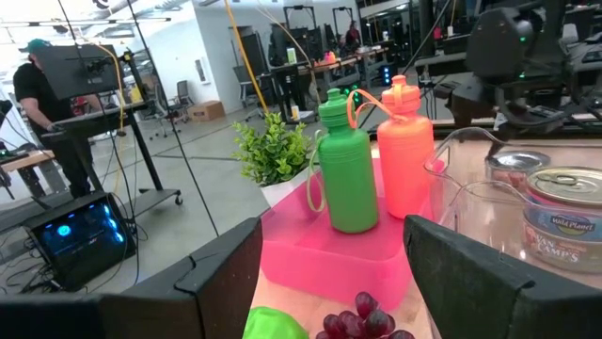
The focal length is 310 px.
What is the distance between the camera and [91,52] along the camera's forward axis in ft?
7.289

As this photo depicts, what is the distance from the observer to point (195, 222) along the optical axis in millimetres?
2383

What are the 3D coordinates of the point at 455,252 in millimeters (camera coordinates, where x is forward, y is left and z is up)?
(75, -38, -20)

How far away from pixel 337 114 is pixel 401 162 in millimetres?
107

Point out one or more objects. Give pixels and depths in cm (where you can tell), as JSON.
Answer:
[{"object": "person", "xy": [38, 104], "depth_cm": 246.6}, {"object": "small leafy plant", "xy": [273, 151], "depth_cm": 45.1}, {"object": "green bottle", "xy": [346, 160], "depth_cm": 38.3}, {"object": "pink tray", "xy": [324, 250]}]

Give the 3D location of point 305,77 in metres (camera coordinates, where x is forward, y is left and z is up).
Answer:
(4.294, -0.024, 1.339)

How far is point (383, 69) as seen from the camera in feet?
15.816

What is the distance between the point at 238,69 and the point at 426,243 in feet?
18.718

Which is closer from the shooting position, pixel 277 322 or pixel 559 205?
pixel 277 322

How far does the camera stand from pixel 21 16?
12.315ft

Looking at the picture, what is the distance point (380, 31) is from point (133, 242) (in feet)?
14.835

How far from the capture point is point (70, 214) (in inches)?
75.05

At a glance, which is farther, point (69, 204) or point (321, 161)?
point (69, 204)

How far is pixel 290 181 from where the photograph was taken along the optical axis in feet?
1.478

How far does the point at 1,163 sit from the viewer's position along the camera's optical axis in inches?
69.51

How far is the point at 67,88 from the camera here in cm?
215.2

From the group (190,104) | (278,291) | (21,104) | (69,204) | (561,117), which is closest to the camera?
(278,291)

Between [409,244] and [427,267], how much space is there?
0.49 inches
